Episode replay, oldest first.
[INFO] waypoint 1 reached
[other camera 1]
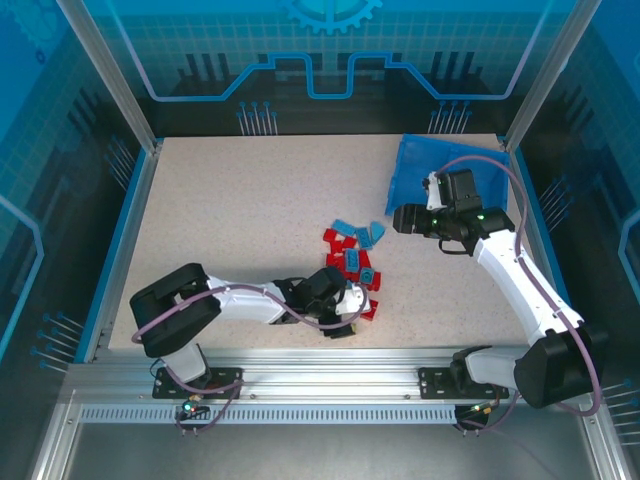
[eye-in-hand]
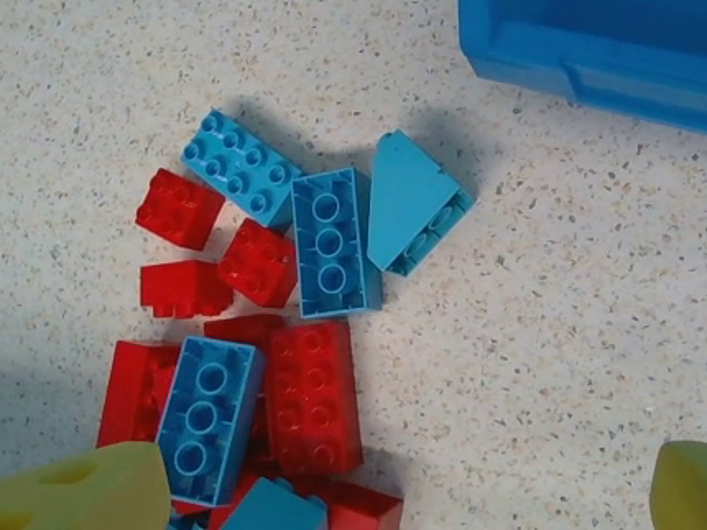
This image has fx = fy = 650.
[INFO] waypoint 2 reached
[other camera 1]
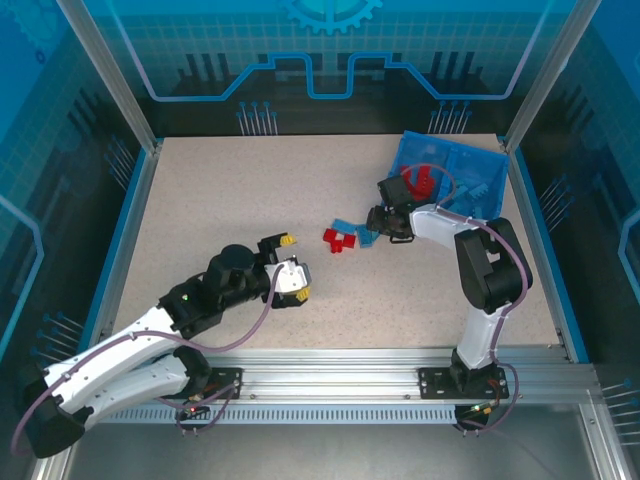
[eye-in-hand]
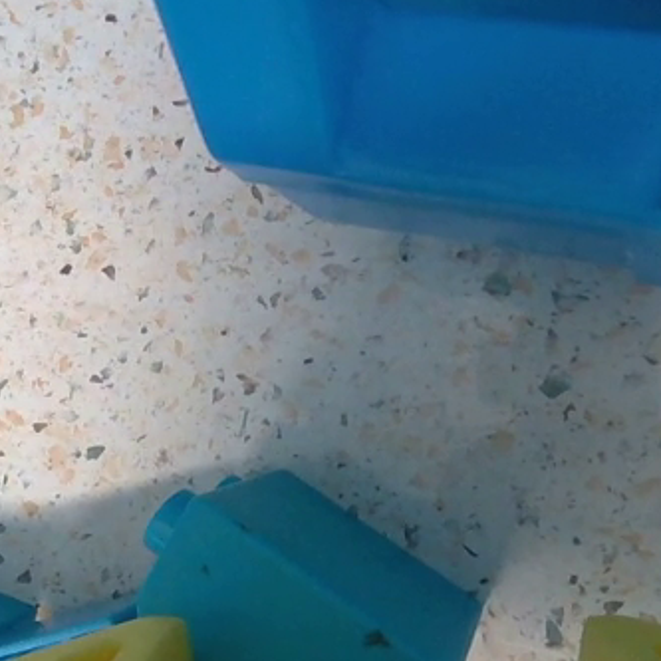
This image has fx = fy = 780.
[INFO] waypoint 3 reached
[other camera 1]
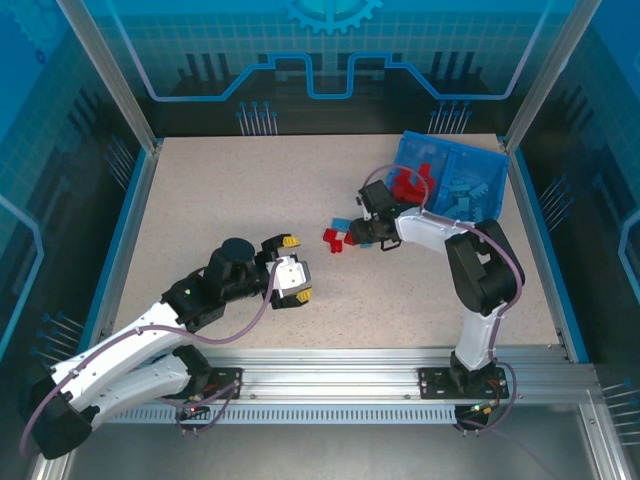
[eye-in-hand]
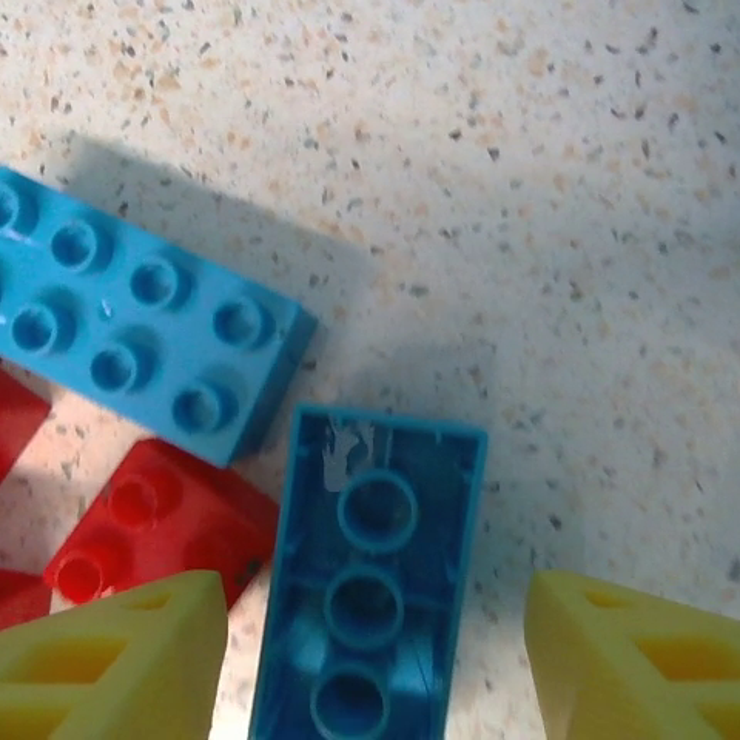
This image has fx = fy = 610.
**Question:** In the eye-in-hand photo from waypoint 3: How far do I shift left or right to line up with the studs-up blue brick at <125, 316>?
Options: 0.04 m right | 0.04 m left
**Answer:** 0.04 m left

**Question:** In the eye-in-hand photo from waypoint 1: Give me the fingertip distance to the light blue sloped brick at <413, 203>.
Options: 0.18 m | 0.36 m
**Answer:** 0.18 m

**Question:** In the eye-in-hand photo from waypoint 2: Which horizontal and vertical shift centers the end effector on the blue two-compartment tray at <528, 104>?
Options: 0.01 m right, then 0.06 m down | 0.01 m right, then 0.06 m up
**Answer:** 0.01 m right, then 0.06 m up

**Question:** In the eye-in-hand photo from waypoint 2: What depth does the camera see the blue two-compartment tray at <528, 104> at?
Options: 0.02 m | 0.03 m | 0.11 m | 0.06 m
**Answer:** 0.06 m

